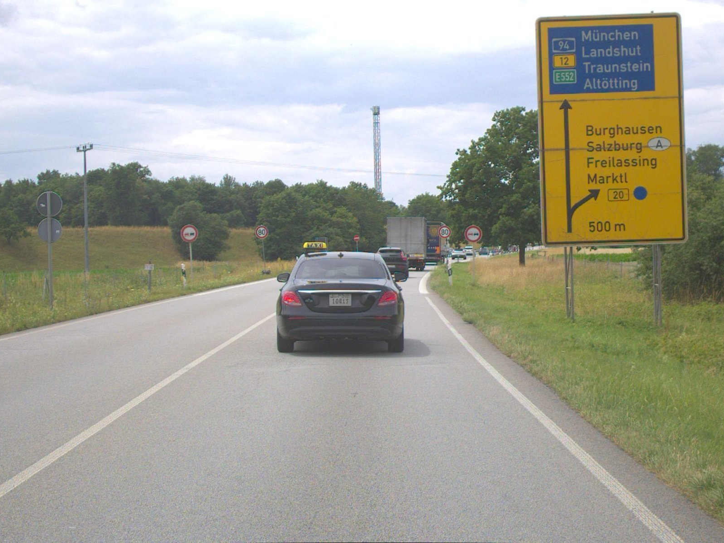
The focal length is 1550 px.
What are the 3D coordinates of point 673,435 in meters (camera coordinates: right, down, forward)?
(2.35, 1.23, 11.67)

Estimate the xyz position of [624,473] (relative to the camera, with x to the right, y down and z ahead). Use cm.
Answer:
(182, 139, 1076)

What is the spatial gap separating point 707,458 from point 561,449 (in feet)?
5.91

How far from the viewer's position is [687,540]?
824 centimetres

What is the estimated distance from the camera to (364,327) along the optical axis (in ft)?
68.1

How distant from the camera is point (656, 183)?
32.0 m

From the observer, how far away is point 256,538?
8.31 metres

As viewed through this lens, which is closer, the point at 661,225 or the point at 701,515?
the point at 701,515

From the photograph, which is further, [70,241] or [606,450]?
[70,241]

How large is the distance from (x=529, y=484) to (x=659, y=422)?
2.90 meters

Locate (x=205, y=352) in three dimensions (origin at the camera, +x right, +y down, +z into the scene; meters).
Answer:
(-2.30, 1.18, 22.76)

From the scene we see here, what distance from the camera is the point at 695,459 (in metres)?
10.6

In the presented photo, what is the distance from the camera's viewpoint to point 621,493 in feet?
32.0

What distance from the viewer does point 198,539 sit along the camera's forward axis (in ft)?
26.7

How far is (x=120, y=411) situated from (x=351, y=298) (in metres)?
6.50

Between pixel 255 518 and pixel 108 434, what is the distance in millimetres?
4298

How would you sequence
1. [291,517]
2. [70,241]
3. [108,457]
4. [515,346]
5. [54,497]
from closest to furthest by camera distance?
[291,517], [54,497], [108,457], [515,346], [70,241]

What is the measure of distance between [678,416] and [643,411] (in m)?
0.33

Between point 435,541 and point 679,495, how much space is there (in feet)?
7.27

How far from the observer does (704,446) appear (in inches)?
428

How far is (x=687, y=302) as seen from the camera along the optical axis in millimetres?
37951

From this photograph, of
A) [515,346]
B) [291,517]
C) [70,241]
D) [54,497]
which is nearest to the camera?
[291,517]

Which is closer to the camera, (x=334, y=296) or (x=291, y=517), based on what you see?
(x=291, y=517)
